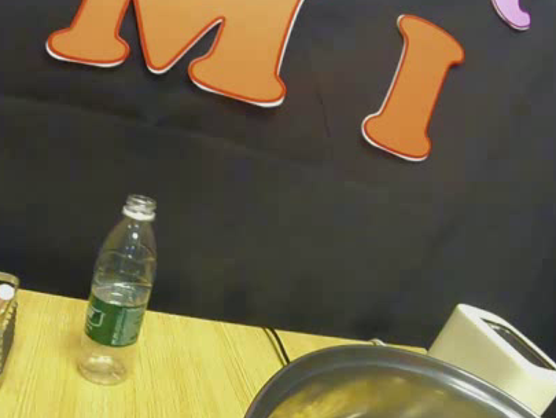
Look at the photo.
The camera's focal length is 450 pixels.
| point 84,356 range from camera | 17 inches |
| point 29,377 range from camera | 15 inches |
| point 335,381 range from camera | 9 inches |
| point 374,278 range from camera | 33 inches |
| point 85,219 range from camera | 26 inches |
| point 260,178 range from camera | 28 inches |
